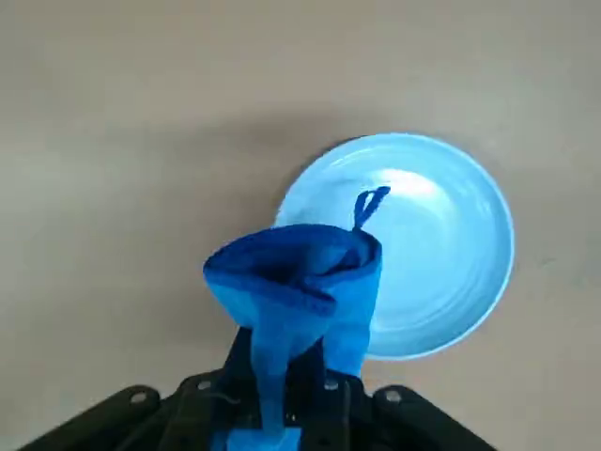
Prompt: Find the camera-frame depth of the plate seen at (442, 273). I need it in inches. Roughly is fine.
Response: about 13in

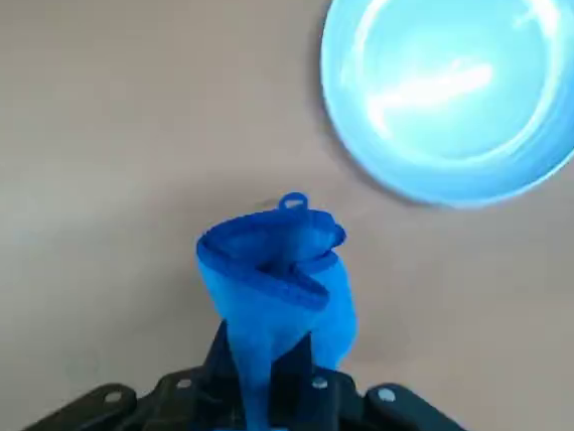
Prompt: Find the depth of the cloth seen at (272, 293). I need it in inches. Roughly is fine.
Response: about 5in

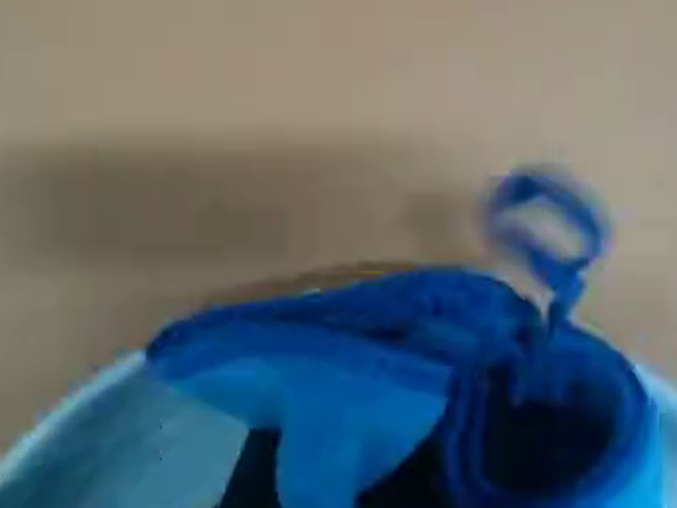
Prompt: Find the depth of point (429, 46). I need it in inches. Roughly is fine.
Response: about 7in

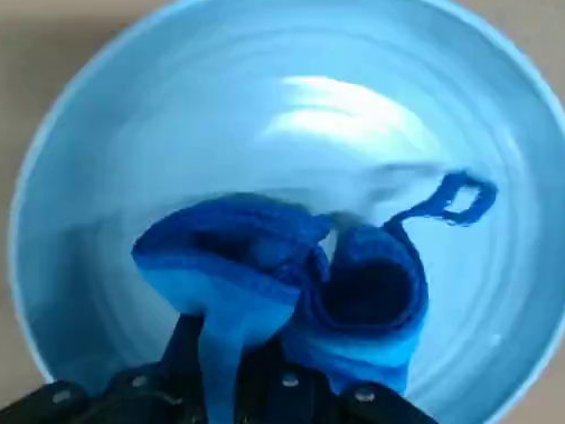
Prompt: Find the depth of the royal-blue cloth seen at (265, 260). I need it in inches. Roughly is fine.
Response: about 6in

